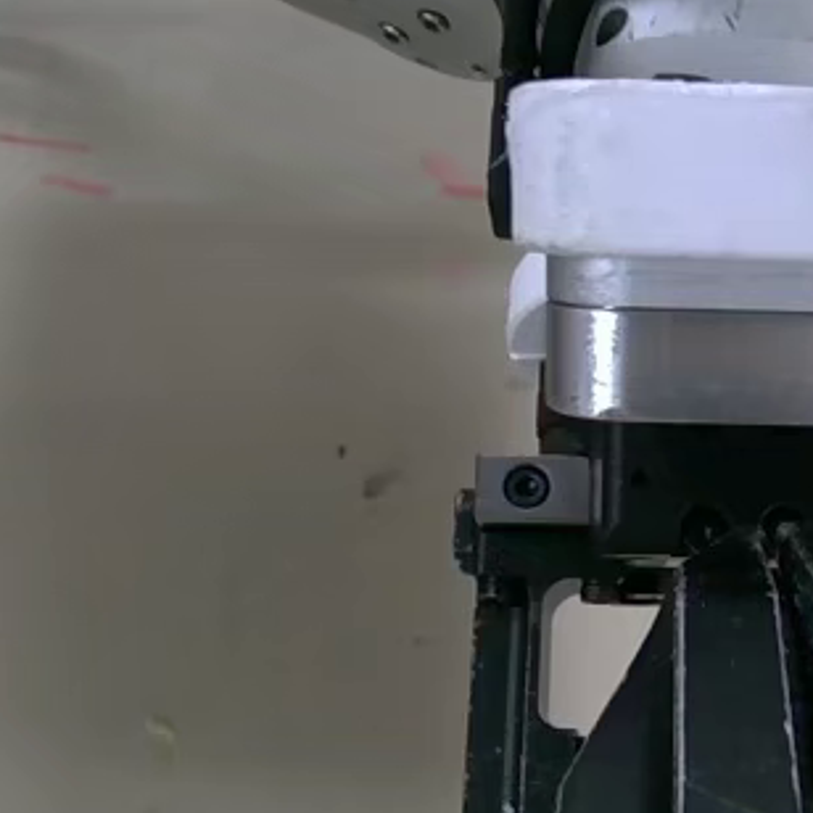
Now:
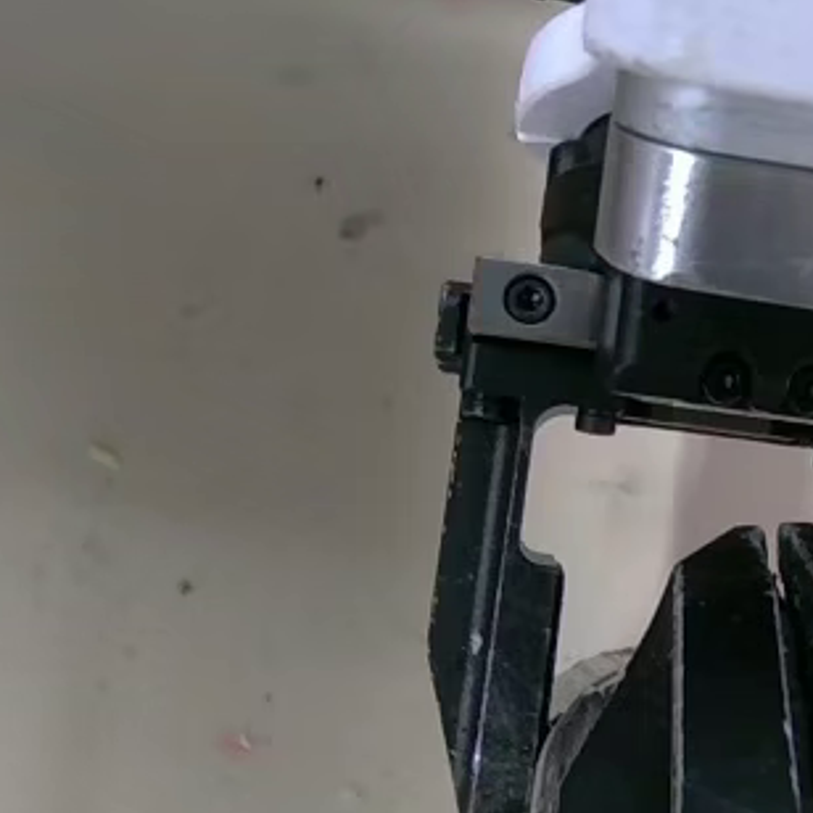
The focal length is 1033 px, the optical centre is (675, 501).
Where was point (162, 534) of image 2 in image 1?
[213, 796]
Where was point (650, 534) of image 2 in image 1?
hidden
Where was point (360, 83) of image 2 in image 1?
[370, 360]
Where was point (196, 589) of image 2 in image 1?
out of view
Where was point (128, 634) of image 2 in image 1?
out of view
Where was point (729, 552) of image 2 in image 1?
on the gripper
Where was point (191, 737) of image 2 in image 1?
out of view
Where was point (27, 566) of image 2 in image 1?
out of view
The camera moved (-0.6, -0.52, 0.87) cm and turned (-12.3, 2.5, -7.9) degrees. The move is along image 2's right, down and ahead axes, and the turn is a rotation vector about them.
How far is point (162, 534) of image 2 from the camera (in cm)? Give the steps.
In image 1: (213, 796)
Lens distortion: small
Corrected for the turn = (213, 796) rotated by (12.3, -2.5, 7.9) degrees = (152, 503)
Shift in y = 503 - 534 = -31 px
Pixels from centre = 503 - 501 = 2 px
Depth = (focal length * move down - pixels from centre * move ahead) / shift = (1033 * (-0.52) - 2 * 0.87) / (-31) = (-537.16 - 1.74) / (-31) = -538.9 / (-31) = 17.4 cm
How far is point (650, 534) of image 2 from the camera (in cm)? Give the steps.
In image 1: hidden, so can't triangulate
Depth ~ 19.9 cm
